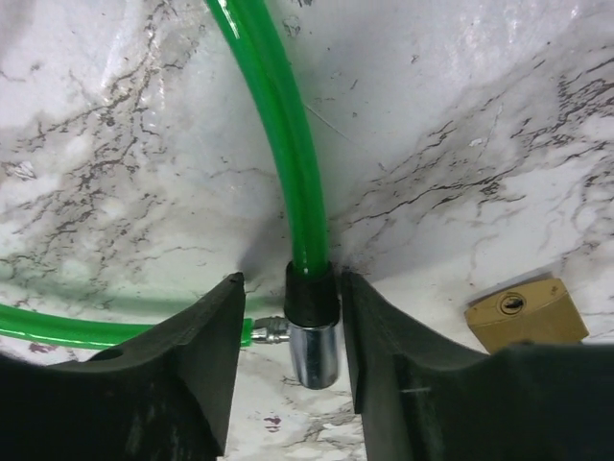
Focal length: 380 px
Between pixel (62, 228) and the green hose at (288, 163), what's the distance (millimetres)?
99 mm

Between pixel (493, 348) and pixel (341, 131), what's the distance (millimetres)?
109 mm

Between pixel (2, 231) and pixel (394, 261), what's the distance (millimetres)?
155 mm

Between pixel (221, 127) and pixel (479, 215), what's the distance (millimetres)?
90 mm

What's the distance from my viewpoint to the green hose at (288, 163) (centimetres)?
10.7 cm

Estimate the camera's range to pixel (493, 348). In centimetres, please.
15.2 cm

